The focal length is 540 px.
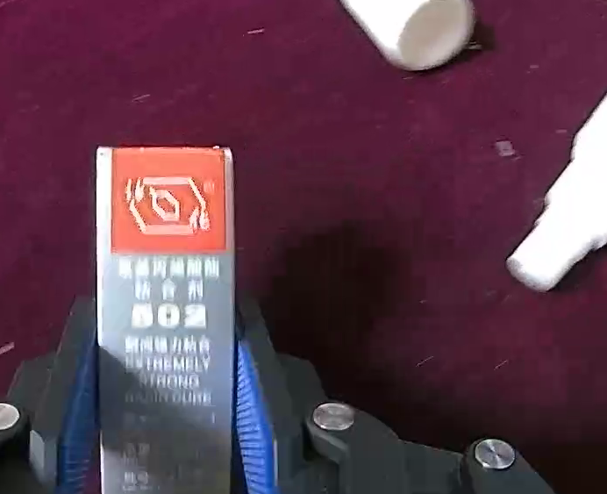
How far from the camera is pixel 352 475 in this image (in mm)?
74

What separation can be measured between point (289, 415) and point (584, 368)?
0.297 ft

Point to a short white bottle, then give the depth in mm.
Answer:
[399,10], 162 mm

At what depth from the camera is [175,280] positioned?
0.352 ft

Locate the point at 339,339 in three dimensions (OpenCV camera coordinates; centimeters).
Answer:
(1.1, 2.6, 15.1)

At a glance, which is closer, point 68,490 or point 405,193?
point 68,490

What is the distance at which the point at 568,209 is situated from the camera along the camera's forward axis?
13.9 cm

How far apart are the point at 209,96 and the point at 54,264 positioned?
0.088 m

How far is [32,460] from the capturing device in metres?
0.070

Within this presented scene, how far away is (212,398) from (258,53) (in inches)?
5.93

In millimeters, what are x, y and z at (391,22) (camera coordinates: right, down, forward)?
(32, -71, 165)

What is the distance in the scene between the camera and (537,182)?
158mm

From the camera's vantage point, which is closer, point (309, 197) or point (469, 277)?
point (469, 277)

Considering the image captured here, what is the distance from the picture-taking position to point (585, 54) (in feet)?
0.566

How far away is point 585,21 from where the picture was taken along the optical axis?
0.179m

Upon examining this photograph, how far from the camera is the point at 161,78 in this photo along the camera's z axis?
21.6 centimetres

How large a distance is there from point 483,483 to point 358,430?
2.3cm

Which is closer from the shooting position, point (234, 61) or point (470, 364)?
point (470, 364)
